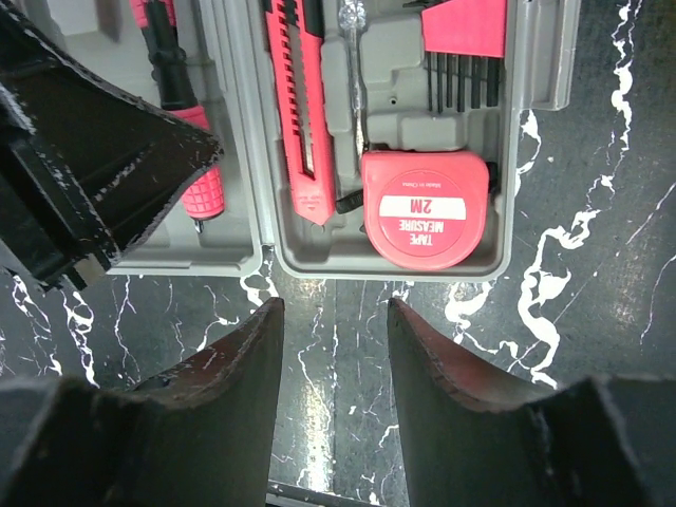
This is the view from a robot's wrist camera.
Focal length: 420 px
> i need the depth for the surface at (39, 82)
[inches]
4.8 inches.
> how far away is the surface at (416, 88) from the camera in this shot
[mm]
191 millimeters.
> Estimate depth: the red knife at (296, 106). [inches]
8.1 inches.
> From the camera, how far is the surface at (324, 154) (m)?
0.210 meters.
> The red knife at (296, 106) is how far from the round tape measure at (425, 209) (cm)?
8.2 centimeters.
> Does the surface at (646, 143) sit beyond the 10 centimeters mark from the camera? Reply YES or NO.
YES.
